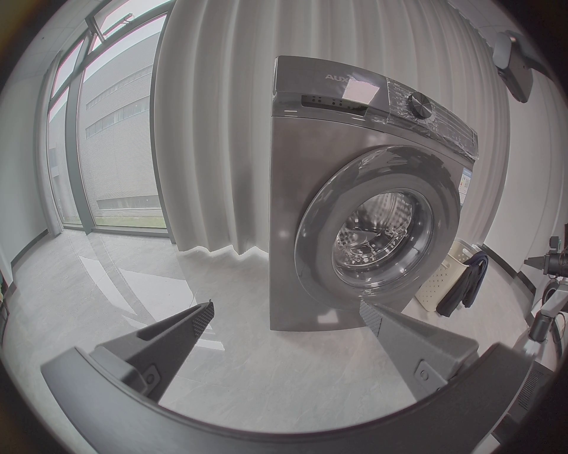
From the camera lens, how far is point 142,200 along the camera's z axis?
105.2 cm

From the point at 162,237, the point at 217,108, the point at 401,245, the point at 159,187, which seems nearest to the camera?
the point at 401,245

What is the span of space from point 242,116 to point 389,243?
2.881 feet

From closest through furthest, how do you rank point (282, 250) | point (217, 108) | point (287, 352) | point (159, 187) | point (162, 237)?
point (282, 250) < point (287, 352) < point (217, 108) < point (159, 187) < point (162, 237)

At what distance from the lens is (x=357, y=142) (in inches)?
10.04

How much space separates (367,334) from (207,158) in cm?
118.6

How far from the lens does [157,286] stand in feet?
2.310

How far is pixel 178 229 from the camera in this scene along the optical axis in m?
0.906

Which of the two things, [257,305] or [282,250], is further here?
[257,305]

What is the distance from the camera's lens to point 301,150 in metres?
0.268

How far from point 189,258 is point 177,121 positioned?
0.861 m

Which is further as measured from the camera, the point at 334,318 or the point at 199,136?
the point at 199,136

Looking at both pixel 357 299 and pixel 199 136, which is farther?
pixel 199 136

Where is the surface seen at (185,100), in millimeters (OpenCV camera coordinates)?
(-513, -655, 572)

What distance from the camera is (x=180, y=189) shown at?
0.815m

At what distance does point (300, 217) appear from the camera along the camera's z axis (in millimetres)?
332

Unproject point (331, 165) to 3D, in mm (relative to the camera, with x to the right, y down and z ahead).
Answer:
(92, -119, 280)

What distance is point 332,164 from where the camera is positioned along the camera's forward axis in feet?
0.916

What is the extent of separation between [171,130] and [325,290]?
1045 millimetres

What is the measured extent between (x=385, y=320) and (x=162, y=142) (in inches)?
41.89

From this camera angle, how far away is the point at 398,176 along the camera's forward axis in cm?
28.1

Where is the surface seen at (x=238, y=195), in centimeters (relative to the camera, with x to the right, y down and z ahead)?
(-25.0, -17.3, 82.7)

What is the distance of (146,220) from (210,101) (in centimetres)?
121.5
